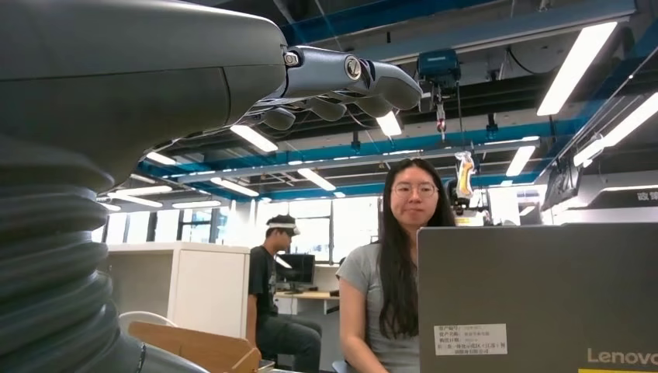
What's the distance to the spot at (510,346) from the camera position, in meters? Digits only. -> 0.312
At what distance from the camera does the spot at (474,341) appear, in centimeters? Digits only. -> 31.5
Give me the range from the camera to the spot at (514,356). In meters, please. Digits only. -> 0.311
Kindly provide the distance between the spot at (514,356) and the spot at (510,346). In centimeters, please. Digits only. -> 1.0
